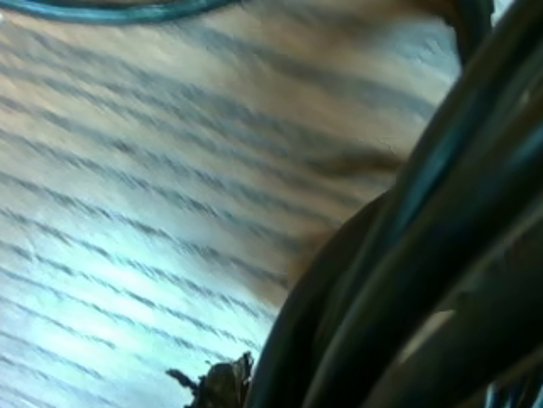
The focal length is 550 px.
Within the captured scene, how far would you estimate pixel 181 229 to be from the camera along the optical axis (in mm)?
117

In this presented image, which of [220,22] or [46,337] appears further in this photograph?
[46,337]

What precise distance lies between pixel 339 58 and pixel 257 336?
6.2cm

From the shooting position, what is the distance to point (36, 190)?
11.7cm

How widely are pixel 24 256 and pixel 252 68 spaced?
0.065m

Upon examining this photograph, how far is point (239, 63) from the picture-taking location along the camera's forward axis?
0.106 m

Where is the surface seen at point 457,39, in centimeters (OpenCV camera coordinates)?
(3.5, -3.1, 10.1)

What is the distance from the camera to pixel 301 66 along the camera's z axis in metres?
0.105

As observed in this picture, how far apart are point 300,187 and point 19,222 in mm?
61

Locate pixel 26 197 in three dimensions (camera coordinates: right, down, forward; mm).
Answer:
(-52, -1, 118)

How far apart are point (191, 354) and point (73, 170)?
0.158 feet

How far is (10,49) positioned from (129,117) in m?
0.027

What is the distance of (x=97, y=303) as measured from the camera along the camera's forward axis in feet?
0.405

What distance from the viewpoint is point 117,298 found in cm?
12.2

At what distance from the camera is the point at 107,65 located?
0.108m

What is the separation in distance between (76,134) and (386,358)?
0.078 meters

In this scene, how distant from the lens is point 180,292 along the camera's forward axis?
12.1 centimetres

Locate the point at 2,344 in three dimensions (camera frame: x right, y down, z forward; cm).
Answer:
(-6.2, 3.2, 12.8)

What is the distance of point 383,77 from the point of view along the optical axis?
10.4cm

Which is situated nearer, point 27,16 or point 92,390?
point 27,16

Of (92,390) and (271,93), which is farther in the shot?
(92,390)
